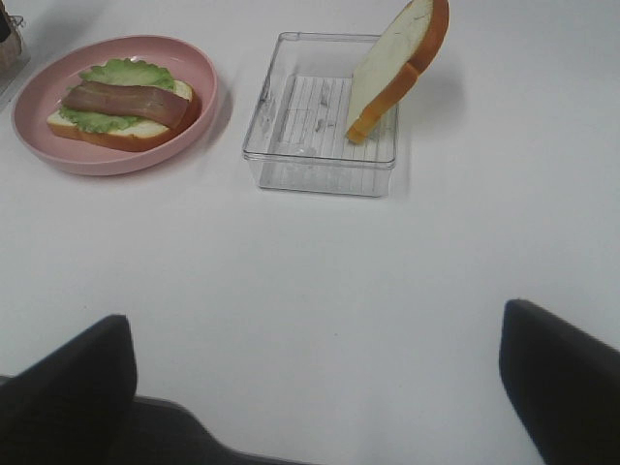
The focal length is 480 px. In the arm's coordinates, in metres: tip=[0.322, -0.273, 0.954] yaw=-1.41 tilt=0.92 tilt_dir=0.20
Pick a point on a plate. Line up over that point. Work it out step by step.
Plate: at (78, 157)
Going straight down, the gripper lands at: (320, 448)
Error right in the image ~ -0.233 m
Error up in the image ~ 0.264 m
Image right, in the arm's axes = (cos(yaw), sin(yaw)) = (cos(-1.41), sin(-1.41)) = (0.160, -0.987)
Image up, in the arm's axes = (-sin(yaw), cos(yaw)) = (0.987, 0.160)
Move = error right * image right + error up * image up = -0.233 * (0.160, -0.987) + 0.264 * (0.987, 0.160) = (0.223, 0.272) m
Goal = tip + move = (0.322, -0.273) + (0.223, 0.272) = (0.545, -0.001) m
Length of the move = sqrt(0.223**2 + 0.272**2) = 0.352 m
Already lined up (within 0.02 m)? 0.352 >= 0.02, so no
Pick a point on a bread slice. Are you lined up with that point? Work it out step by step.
Bread slice: at (405, 48)
Going straight down, the gripper lands at: (320, 448)
Error right in the image ~ 0.078 m
Error up in the image ~ 0.303 m
Image right, in the arm's axes = (cos(yaw), sin(yaw)) = (cos(-1.41), sin(-1.41)) = (0.160, -0.987)
Image up, in the arm's axes = (-sin(yaw), cos(yaw)) = (0.987, 0.160)
Move = error right * image right + error up * image up = 0.078 * (0.160, -0.987) + 0.303 * (0.987, 0.160) = (0.312, -0.029) m
Goal = tip + move = (0.322, -0.273) + (0.312, -0.029) = (0.634, -0.302) m
Length of the move = sqrt(0.312**2 + (-0.029)**2) = 0.313 m
Lined up (within 0.02 m)? 0.313 >= 0.02, so no
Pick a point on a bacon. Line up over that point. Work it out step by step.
Bacon: at (156, 104)
Going straight down, the gripper lands at: (320, 448)
Error right in the image ~ -0.155 m
Error up in the image ~ 0.303 m
Image right, in the arm's axes = (cos(yaw), sin(yaw)) = (cos(-1.41), sin(-1.41)) = (0.160, -0.987)
Image up, in the arm's axes = (-sin(yaw), cos(yaw)) = (0.987, 0.160)
Move = error right * image right + error up * image up = -0.155 * (0.160, -0.987) + 0.303 * (0.987, 0.160) = (0.274, 0.201) m
Goal = tip + move = (0.322, -0.273) + (0.274, 0.201) = (0.596, -0.072) m
Length of the move = sqrt(0.274**2 + 0.201**2) = 0.340 m
Already lined up (within 0.02 m)? 0.340 >= 0.02, so no
